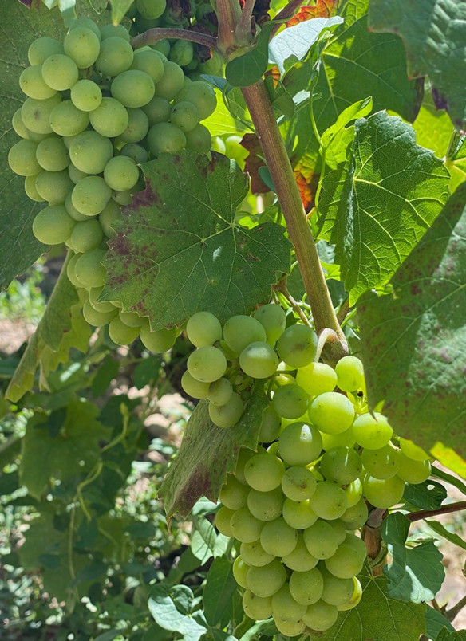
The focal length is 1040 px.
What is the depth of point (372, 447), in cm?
41.1
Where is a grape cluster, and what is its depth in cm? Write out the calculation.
Position in the image: (99, 147)
Opposite edges: (94, 324), (106, 25)
Apparent size = sqrt((106 - 94)^2 + (324 - 25)^2) = 299 px
Real size: about 12.3 cm
Depth = focal length * real size / apparent size = 1040 * 12.3 / 299 = 42.8 cm
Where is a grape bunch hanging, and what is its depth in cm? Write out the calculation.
Position in the image: (297, 466)
Opposite edges: (263, 306), (330, 627)
Apparent size = sqrt((330 - 263)^2 + (627 - 306)^2) = 328 px
Real size: about 13.0 cm
Depth = focal length * real size / apparent size = 1040 * 13.0 / 328 = 41.2 cm
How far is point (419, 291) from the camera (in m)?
0.371
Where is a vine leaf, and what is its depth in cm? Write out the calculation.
Position in the image: (380, 201)
Opposite edges: (353, 303), (400, 119)
Apparent size = sqrt((400 - 353)^2 + (303 - 119)^2) = 190 px
Real size: about 8.2 cm
Depth = focal length * real size / apparent size = 1040 * 8.2 / 190 = 44.9 cm
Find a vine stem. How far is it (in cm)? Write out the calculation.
Position in the image: (294, 214)
Opposite edges: (251, 84), (340, 357)
Apparent size = sqrt((340 - 251)^2 + (357 - 84)^2) = 287 px
Real size: about 12.3 cm
Depth = focal length * real size / apparent size = 1040 * 12.3 / 287 = 44.6 cm
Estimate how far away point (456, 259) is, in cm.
37.0
